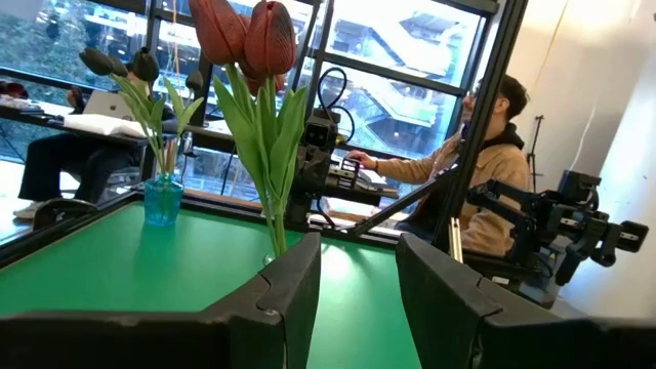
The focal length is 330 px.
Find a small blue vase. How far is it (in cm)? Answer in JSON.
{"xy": [162, 193], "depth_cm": 63.4}
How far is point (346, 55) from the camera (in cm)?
345.2
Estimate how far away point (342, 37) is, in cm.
340.9
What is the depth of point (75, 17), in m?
2.843
